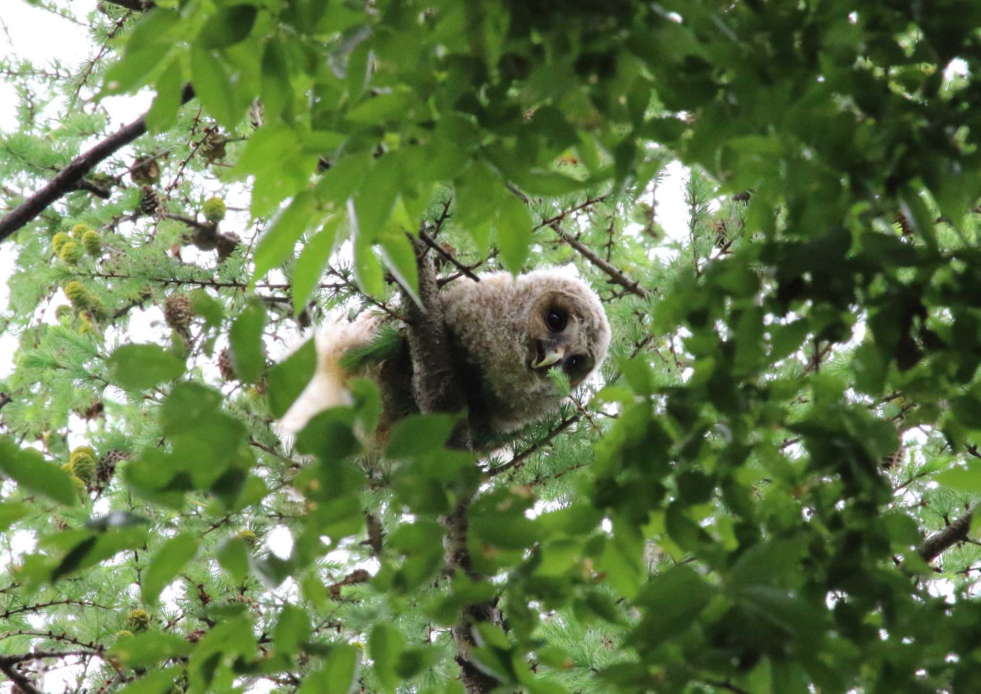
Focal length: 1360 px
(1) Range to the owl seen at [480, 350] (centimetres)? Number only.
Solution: 103.7
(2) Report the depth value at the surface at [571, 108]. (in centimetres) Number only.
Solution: 57.2
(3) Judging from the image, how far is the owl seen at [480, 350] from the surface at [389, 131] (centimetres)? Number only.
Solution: 46.7
